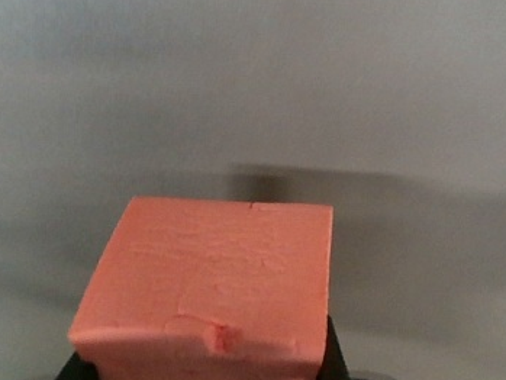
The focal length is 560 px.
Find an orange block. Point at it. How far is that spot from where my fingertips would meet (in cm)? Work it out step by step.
Where the fingertips would meet: pixel (213, 341), depth ≈ 16.4 cm
Orange block: pixel (199, 324), depth ≈ 12.3 cm
Ahead = object depth - fingertip depth = 12.3 - 16.4 = -4.1 cm
Right of the fingertips ≈ 0.0 cm
Down from the fingertips ≈ -1.9 cm
Total distance = sqrt(ahead^2 + right^2 + down^2) = sqrt((-4.1)^2 + 0.0^2 + (-1.9)^2) = 4.5 cm
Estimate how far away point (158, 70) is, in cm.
20.9
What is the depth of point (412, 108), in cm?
19.6
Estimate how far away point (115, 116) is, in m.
0.22
